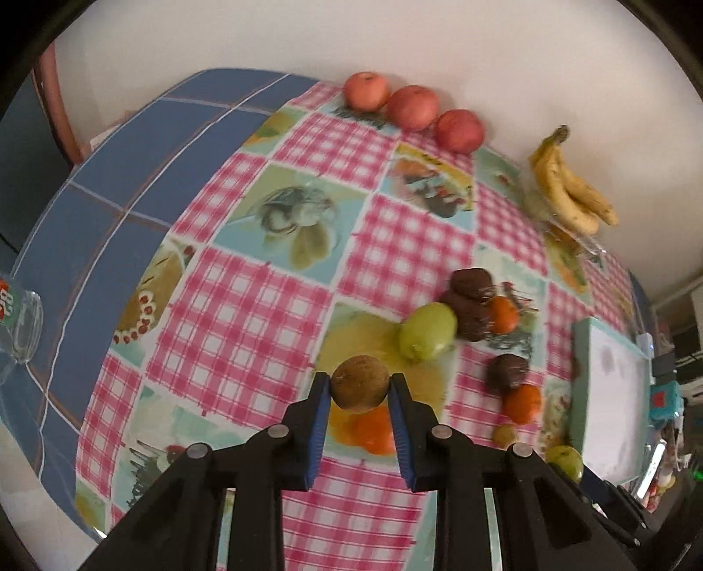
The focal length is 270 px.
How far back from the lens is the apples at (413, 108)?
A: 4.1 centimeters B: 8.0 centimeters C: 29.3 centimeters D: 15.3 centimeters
C: 29.3 centimeters
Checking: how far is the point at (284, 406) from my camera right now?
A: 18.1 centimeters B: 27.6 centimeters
A: 18.1 centimeters
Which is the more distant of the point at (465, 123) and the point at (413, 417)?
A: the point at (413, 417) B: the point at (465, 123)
B: the point at (465, 123)
